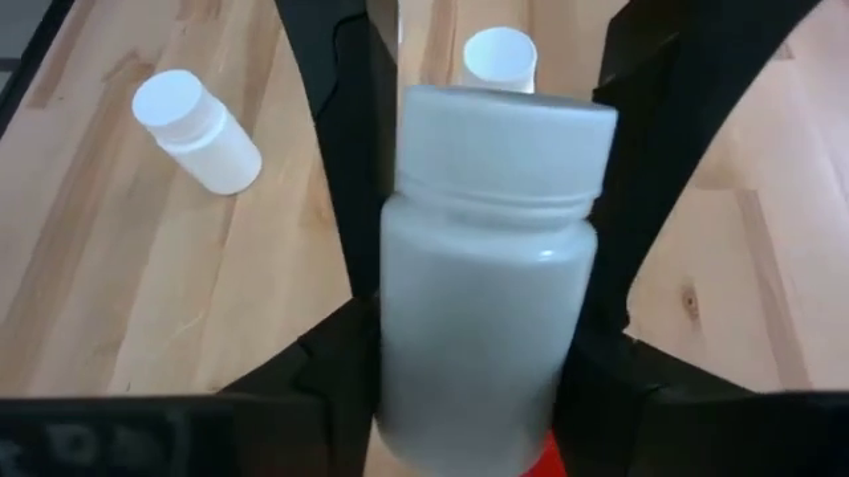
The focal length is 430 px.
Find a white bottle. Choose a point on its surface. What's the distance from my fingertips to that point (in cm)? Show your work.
Where the fingertips would meet: pixel (465, 308), depth ≈ 10.9 cm
White bottle: pixel (487, 237), depth ≈ 6.4 cm
Ahead = object depth − fingertip depth = 6.4 − 10.9 = -4.5 cm
Right of the fingertips ≈ -0.1 cm
Down from the fingertips ≈ -1.8 cm
Total distance = √(ahead² + right² + down²) = √((-4.5)² + (-0.1)² + (-1.8)²) = 4.8 cm
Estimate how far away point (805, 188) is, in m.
0.240
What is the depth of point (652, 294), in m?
0.224
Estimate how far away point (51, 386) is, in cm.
22.9
